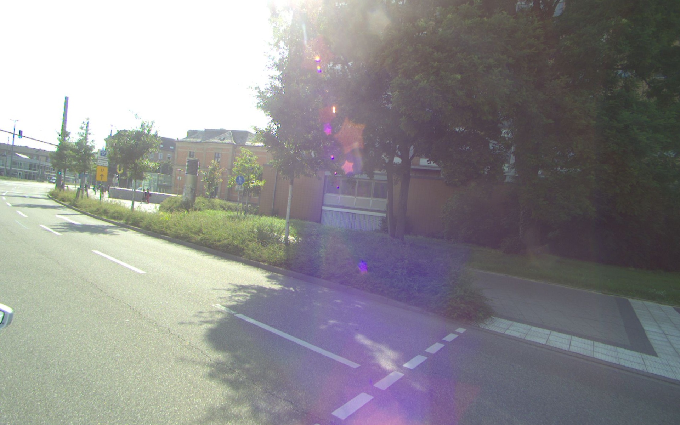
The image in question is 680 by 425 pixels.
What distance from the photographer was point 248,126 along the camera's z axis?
949cm

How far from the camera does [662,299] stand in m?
9.76

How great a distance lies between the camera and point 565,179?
37.9 ft

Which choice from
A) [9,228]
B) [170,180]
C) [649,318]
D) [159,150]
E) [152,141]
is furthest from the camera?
[170,180]

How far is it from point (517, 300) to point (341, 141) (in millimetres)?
5844

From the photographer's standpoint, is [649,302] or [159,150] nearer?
[649,302]

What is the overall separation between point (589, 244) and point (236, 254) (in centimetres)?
2022

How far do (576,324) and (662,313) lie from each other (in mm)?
3297

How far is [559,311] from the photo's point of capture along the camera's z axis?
24.9 feet

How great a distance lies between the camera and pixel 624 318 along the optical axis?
7.48 metres

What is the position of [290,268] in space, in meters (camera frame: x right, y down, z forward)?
(-1.32, 1.18, 9.11)

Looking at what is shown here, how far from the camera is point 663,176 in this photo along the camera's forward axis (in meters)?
12.2

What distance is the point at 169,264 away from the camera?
8.17 meters

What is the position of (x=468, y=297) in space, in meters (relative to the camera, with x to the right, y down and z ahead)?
(2.30, 1.32, 6.34)

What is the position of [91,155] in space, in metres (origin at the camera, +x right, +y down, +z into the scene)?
(-17.83, -4.57, 24.96)

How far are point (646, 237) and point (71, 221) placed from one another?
1055 inches

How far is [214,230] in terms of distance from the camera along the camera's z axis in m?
12.1

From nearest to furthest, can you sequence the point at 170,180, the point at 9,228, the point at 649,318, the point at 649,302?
the point at 649,318 → the point at 649,302 → the point at 9,228 → the point at 170,180

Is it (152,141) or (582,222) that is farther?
(582,222)

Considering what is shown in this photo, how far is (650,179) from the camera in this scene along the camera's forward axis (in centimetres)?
1126

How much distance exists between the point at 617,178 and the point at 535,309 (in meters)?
6.24

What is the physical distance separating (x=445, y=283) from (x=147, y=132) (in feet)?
54.8

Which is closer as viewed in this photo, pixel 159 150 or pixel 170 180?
pixel 159 150
